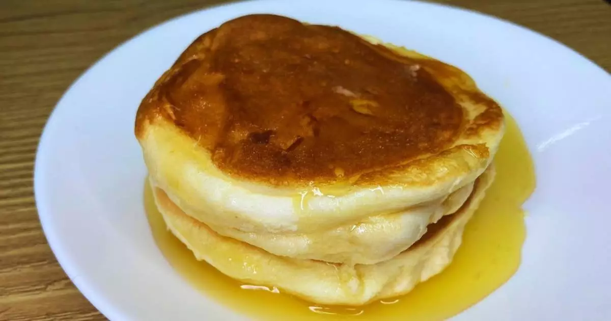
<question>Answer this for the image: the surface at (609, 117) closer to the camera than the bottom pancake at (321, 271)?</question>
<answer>no</answer>
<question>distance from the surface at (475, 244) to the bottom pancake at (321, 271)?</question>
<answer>5.8 centimeters</answer>
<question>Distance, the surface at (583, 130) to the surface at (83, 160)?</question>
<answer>17.3 centimeters</answer>
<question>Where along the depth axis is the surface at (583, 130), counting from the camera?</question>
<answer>29.1 centimeters</answer>
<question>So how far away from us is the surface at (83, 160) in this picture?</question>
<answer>27.7 centimeters</answer>
